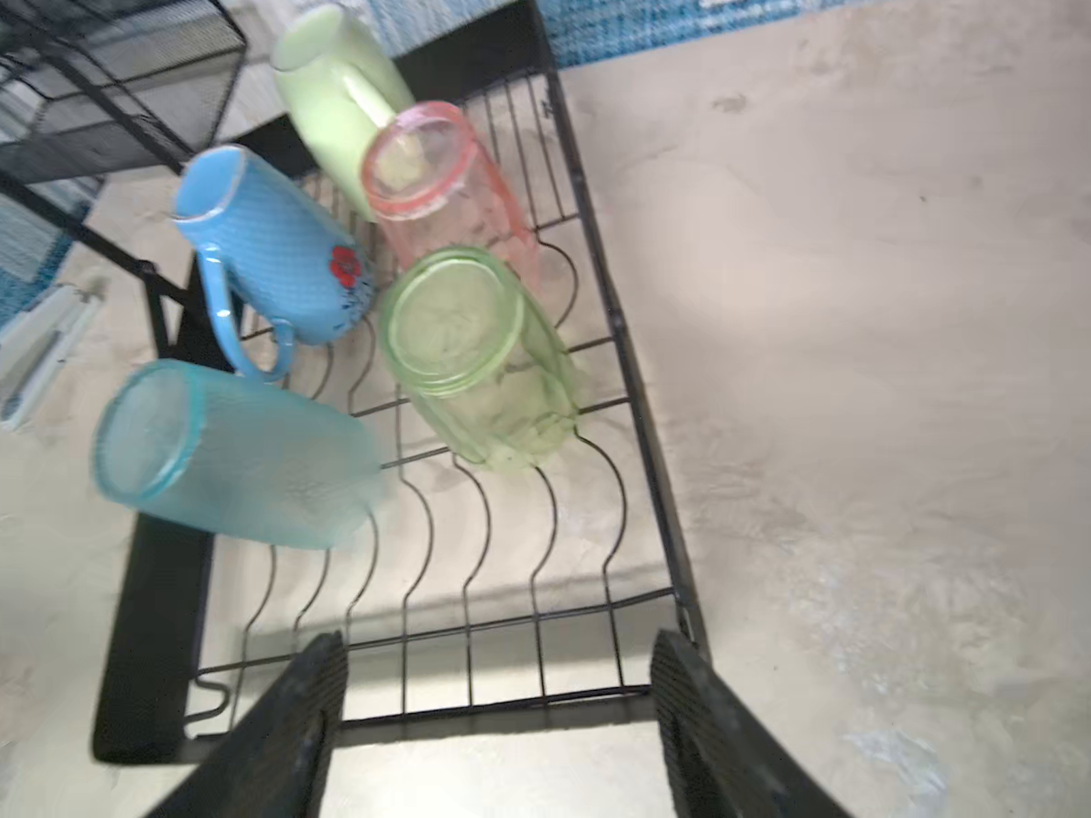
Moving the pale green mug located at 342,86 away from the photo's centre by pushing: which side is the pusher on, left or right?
right

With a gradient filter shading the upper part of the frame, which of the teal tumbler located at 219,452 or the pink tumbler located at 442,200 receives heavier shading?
the pink tumbler

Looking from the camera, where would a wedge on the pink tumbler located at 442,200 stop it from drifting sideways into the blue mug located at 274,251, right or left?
left

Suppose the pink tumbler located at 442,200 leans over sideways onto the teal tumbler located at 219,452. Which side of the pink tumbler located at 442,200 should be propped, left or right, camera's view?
left

